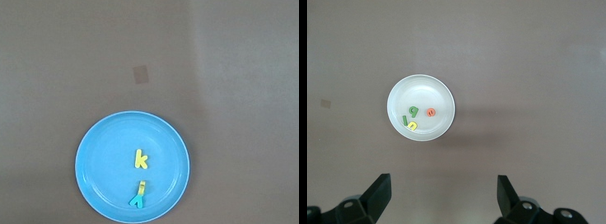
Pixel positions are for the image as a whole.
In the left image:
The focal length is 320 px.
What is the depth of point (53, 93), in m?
0.563
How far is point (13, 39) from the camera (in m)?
0.552
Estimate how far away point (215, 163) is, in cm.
58.0
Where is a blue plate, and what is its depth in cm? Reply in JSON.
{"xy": [102, 166], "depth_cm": 57.2}
